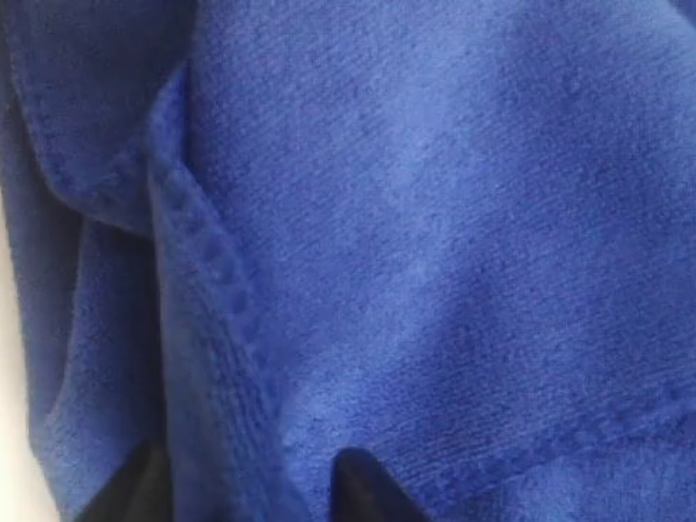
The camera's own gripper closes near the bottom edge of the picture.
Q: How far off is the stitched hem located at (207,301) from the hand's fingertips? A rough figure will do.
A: 4 centimetres
